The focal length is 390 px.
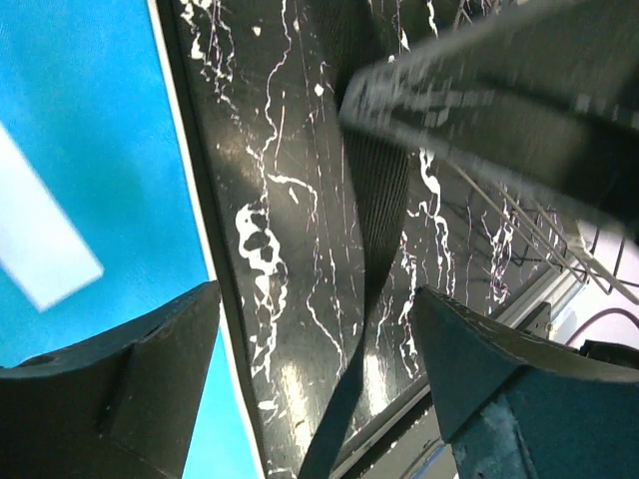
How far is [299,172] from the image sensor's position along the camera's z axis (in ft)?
0.758

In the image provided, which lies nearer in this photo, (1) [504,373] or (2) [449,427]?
(1) [504,373]

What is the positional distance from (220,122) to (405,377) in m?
0.266

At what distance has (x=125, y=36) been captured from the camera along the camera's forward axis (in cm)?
15.7

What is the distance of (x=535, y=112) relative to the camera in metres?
0.101

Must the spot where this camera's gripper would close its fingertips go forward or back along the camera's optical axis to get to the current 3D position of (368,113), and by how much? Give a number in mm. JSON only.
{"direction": "back", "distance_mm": 42}

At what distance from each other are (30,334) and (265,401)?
0.135 meters

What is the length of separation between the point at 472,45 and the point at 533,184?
4.1 cm

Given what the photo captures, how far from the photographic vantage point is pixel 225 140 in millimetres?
197

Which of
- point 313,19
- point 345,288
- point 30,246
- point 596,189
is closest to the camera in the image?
point 596,189

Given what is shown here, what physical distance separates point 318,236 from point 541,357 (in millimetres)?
178

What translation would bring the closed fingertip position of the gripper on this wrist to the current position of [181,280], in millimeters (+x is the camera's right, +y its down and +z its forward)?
(-66, -1, 40)

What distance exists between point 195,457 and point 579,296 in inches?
26.76

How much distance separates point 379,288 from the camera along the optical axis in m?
0.299

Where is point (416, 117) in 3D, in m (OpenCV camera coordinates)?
(0.026, -0.035, 0.107)

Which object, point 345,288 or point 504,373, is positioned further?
point 345,288

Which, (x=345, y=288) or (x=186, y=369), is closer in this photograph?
(x=186, y=369)

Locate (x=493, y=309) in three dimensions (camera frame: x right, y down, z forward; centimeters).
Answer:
(19.9, 7.7, 44.5)

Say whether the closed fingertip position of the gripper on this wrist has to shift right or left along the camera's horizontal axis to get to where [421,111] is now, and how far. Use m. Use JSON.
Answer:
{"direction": "right", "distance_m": 0.030}

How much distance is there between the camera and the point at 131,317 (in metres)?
0.176

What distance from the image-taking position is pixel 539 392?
6.4cm

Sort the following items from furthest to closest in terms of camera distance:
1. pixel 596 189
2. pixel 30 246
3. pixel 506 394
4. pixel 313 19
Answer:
pixel 313 19 → pixel 30 246 → pixel 596 189 → pixel 506 394

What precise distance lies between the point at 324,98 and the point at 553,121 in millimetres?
157

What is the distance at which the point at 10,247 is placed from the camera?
14.5 cm

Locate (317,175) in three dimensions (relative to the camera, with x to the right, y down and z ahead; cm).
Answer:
(-0.2, -4.2, 24.0)

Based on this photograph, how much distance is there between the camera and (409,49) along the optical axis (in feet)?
0.918

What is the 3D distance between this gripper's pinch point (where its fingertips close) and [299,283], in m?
0.096
